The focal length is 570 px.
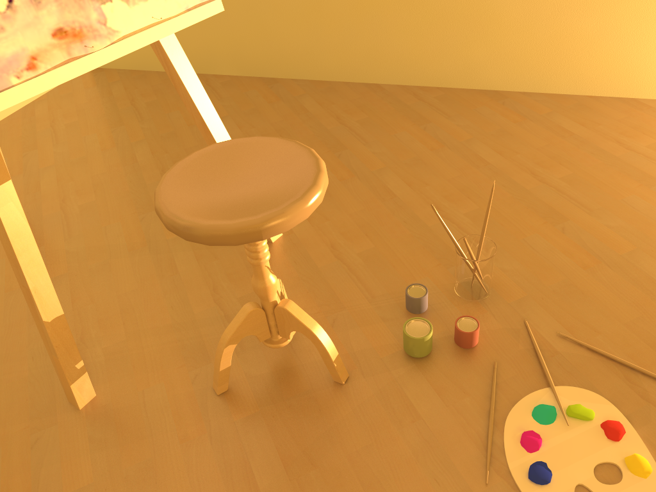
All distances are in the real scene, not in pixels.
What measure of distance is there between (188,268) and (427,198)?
2.73ft

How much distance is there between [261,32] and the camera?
2.78m

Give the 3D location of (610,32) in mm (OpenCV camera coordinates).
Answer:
(1110, -838, 2235)

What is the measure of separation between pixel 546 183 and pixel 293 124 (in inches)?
43.1

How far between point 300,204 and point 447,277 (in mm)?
738

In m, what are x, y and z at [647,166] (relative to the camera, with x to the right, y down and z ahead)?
(1.10, -0.27, 1.96)

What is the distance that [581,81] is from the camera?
2386 millimetres

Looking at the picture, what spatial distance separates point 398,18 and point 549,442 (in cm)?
192

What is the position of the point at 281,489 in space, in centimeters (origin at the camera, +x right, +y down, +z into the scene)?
(-10, 51, 119)

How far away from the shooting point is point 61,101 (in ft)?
9.71

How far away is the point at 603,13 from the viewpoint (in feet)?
7.22

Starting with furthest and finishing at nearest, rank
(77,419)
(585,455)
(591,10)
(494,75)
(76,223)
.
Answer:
(494,75)
(591,10)
(76,223)
(77,419)
(585,455)

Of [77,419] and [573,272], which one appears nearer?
[77,419]

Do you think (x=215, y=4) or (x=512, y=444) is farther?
(x=215, y=4)

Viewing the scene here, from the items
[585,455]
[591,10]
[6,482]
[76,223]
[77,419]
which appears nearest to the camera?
[585,455]

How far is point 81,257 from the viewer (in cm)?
189

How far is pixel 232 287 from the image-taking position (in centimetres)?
170

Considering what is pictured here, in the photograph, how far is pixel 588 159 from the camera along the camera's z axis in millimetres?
2033

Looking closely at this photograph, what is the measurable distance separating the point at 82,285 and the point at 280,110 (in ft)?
4.08

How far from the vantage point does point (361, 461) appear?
48.1 inches

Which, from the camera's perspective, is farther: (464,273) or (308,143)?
(308,143)

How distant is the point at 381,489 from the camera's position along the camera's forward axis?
117 cm

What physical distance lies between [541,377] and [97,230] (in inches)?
59.9
